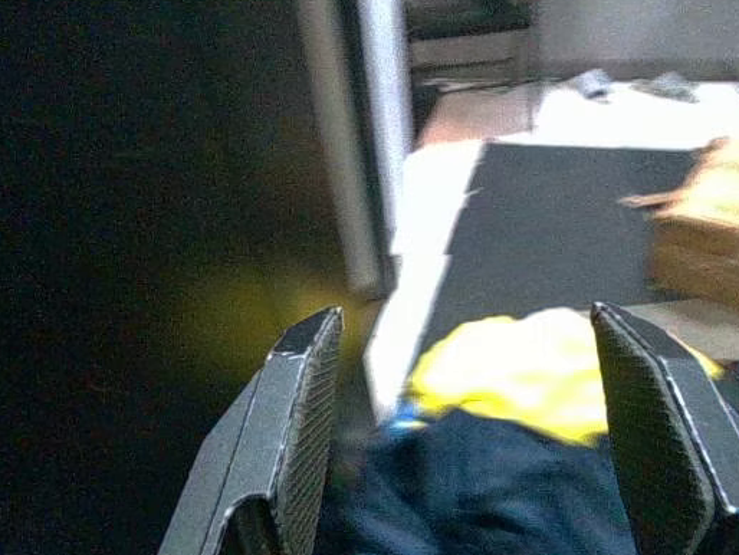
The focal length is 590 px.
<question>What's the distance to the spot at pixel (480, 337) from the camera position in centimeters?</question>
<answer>48.7 centimetres, roughly.</answer>
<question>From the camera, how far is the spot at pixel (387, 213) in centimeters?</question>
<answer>About 124.8 centimetres from the camera.</answer>
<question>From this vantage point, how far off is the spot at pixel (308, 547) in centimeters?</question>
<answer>The spot at pixel (308, 547) sits about 8.6 centimetres away.</answer>
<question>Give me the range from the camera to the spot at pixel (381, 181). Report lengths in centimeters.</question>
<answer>118.9 centimetres, roughly.</answer>
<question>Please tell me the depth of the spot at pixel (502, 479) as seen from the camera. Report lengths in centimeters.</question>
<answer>About 35.9 centimetres from the camera.</answer>
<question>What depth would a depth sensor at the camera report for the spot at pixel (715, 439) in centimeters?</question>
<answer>Roughly 7.2 centimetres.</answer>
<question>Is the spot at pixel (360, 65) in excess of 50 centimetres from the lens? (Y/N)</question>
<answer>Y.</answer>
